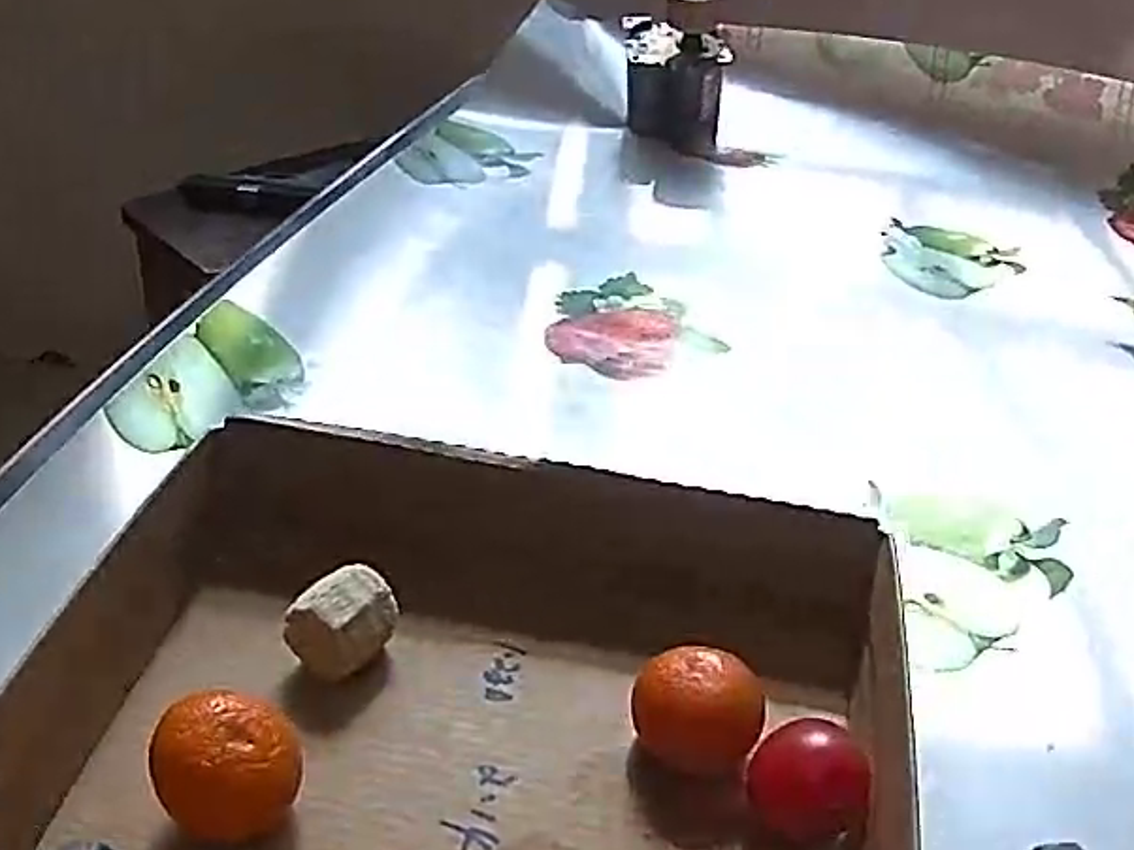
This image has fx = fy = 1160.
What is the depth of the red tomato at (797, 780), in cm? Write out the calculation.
Real span ≈ 3.0 cm
Edge pixels: (745, 780), (871, 780)
Apparent span = 871 − 745 = 126 px
Depth = focal length × real span ÷ apparent span = 1160 × 3.0 ÷ 126 = 27.6 cm
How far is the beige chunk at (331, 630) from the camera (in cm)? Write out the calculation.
Real span ≈ 3.2 cm
Edge pixels: (296, 659), (388, 585)
Apparent span = √((388 − 296)² + (659 − 585)²) = 118 px
Depth = focal length × real span ÷ apparent span = 1160 × 3.2 ÷ 118 = 31.5 cm
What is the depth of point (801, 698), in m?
0.313
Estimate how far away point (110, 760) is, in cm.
28.2
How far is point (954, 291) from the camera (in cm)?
52.5
